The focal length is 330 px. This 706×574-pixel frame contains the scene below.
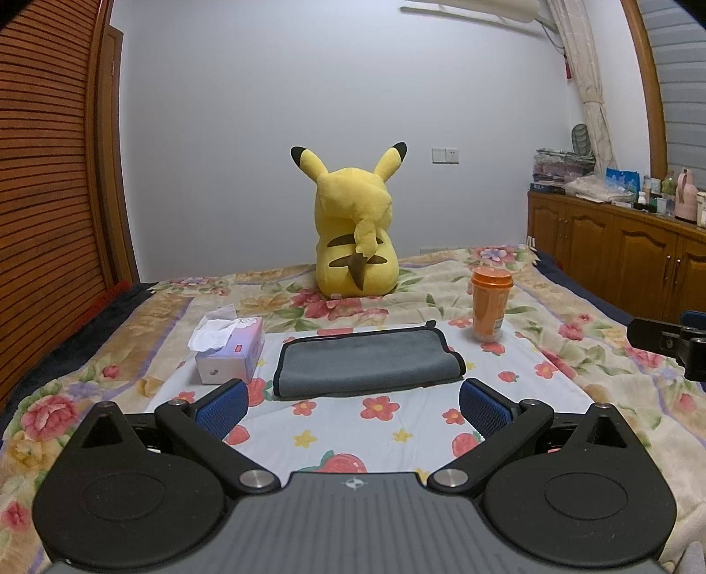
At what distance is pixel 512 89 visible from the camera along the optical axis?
160.6cm

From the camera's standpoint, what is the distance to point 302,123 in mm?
1613

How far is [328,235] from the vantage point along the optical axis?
90.9cm

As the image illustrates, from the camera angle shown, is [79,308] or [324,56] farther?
[324,56]

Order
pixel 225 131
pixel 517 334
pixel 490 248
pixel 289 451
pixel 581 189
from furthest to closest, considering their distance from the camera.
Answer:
pixel 225 131, pixel 581 189, pixel 490 248, pixel 517 334, pixel 289 451

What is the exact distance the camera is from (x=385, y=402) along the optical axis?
0.467m

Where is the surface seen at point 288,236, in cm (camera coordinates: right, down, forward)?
(-39.8, -40.3, 184.4)

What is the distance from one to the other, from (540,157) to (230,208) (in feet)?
6.307

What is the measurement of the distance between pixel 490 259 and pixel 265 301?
2.654ft

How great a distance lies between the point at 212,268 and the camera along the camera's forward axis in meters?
1.856

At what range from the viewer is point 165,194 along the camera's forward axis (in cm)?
164.5

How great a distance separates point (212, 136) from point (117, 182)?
0.661 meters

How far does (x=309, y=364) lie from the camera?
0.549 m

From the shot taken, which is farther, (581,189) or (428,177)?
(428,177)

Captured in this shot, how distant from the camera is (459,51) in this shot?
150.4cm

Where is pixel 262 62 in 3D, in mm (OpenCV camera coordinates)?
(-541, -1392, 1433)

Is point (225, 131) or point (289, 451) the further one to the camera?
point (225, 131)

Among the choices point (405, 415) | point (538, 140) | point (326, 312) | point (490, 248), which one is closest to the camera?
point (405, 415)

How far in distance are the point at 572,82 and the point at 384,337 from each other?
2.282m

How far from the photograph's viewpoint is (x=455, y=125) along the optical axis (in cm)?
169.2

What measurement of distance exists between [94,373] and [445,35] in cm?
231.8

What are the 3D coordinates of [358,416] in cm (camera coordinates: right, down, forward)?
(0.1, 15.3, 44.1)

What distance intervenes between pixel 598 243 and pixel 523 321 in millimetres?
1074
